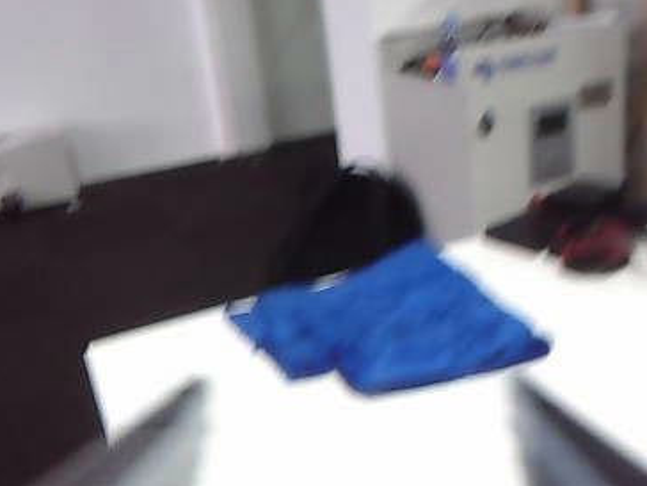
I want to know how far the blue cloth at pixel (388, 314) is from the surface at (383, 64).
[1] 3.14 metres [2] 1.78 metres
2

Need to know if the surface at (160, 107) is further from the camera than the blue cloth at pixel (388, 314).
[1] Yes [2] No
1

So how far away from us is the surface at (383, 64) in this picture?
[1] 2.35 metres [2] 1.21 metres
1

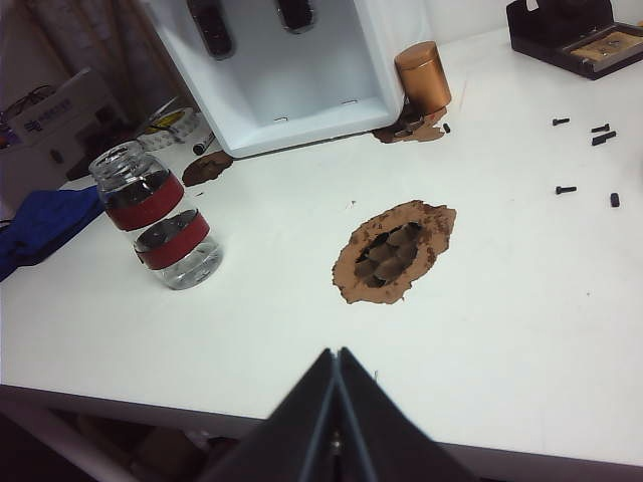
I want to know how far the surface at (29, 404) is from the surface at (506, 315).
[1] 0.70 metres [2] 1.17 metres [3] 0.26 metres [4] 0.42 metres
4

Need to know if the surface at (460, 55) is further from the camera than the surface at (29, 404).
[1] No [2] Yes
2

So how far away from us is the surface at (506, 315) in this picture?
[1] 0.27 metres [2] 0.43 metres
1

